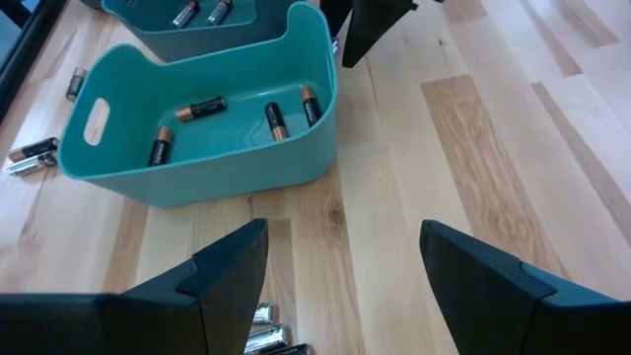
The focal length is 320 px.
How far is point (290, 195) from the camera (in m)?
0.265
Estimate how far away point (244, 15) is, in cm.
39.9
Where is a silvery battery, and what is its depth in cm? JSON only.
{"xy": [268, 339], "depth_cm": 20.4}
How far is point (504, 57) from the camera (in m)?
0.296
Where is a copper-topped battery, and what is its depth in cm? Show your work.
Pixel: (209, 107)
Opposite edges: (177, 116), (225, 102)
Span in pixels = √((225 - 177)² + (116 - 102)²) = 50 px
True span ≈ 5.1 cm
Depth = focal length × true span / span in pixels = 320 × 5.1 / 50 = 32.6 cm
